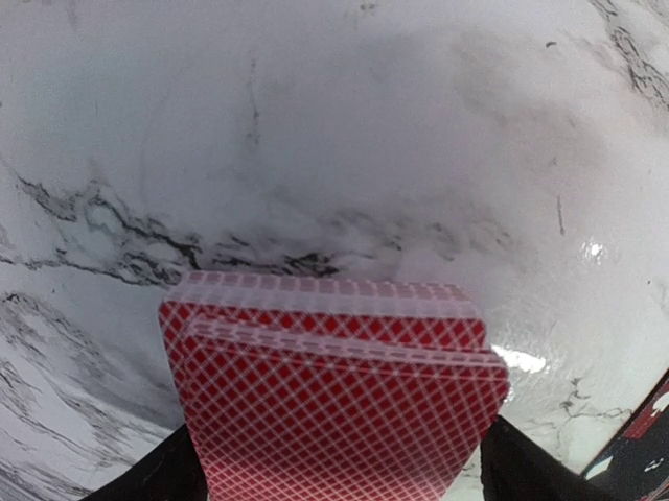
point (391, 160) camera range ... 6.3cm
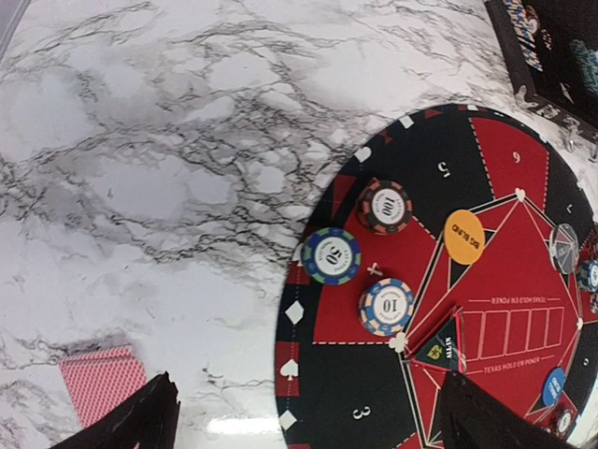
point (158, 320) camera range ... 20.1cm
